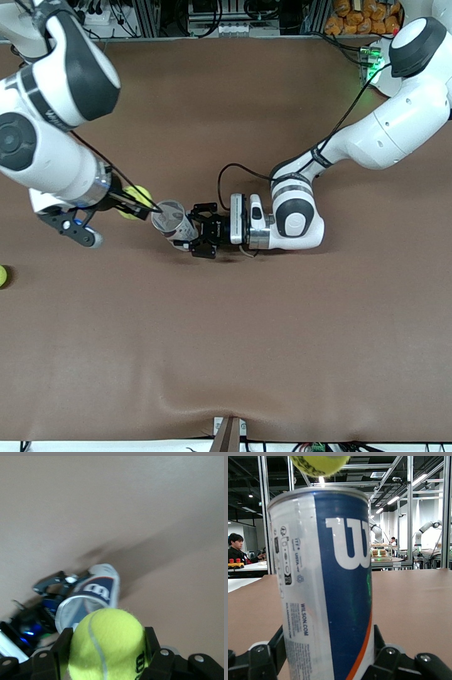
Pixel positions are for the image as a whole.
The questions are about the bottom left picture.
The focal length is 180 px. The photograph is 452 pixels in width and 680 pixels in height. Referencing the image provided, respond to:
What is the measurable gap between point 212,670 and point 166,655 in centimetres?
2.5

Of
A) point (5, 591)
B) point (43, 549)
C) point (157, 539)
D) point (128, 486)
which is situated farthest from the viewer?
point (5, 591)

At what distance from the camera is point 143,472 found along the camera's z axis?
0.36 meters

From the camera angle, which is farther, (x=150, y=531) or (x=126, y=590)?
(x=126, y=590)

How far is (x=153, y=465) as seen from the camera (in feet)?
1.15

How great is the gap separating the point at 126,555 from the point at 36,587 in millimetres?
201

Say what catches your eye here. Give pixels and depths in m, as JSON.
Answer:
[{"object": "tennis ball", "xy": [106, 645], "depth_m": 0.118}]

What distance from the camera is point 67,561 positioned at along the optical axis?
434 millimetres

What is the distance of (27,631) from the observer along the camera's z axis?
33.3cm

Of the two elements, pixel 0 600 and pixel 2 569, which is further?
pixel 0 600

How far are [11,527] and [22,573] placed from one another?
11.4 cm

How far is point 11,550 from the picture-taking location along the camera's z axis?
0.44m

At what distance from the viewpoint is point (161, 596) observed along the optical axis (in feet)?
1.44

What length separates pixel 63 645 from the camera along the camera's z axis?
0.13m

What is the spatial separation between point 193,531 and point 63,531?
287 mm

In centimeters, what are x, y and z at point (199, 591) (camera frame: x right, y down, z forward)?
(21.2, 5.6, 42.4)

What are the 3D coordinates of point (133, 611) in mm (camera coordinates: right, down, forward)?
(55, 111, 461)

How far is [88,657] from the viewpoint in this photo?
0.12 metres
